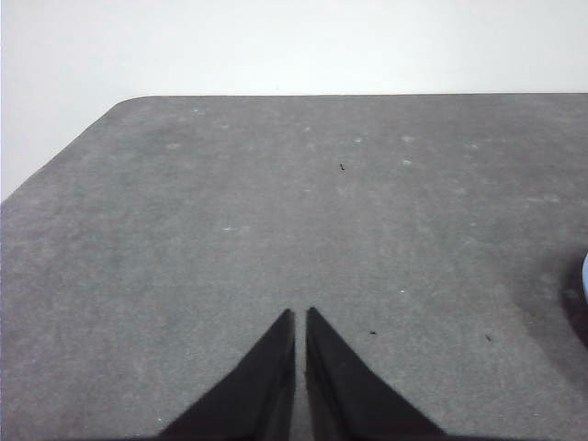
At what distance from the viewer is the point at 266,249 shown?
0.35 meters

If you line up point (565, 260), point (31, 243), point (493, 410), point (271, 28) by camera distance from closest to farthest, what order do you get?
point (493, 410) → point (565, 260) → point (31, 243) → point (271, 28)

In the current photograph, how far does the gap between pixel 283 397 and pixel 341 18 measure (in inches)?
26.11

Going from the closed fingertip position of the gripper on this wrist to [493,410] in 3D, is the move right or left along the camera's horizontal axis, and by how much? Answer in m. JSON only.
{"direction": "right", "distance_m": 0.103}

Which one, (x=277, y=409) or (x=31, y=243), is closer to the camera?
(x=277, y=409)

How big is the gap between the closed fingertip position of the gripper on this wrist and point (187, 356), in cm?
16.3

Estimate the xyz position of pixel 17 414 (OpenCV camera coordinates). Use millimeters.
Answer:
(-154, 105, 226)

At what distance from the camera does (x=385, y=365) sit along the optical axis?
0.25 m

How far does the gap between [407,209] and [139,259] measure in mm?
245

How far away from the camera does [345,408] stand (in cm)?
7.3

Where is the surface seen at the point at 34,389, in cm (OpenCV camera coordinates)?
(-15.3, 9.7, 24.0)

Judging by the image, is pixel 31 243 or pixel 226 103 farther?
pixel 226 103

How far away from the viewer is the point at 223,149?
52.7cm

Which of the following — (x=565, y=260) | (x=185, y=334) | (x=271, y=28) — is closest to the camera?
(x=185, y=334)

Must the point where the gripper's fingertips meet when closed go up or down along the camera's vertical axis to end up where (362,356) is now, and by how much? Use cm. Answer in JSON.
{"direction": "down", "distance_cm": 5.3}

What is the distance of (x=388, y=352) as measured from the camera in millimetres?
259

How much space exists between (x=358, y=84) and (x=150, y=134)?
1.154 feet

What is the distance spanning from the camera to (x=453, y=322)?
0.28 meters

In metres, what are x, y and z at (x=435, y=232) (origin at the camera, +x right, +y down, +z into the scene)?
(0.119, 0.010, 0.367)

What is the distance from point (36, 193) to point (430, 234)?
39.6 cm

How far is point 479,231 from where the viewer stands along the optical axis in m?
0.37

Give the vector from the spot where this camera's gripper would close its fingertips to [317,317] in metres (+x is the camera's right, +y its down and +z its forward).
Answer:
(0.004, -0.003, -0.008)

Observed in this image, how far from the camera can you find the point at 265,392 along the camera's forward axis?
0.08 m

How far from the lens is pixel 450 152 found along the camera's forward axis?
0.51 m

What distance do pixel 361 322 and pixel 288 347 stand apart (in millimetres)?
190

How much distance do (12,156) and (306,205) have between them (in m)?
0.60

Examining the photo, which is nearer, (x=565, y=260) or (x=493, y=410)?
(x=493, y=410)
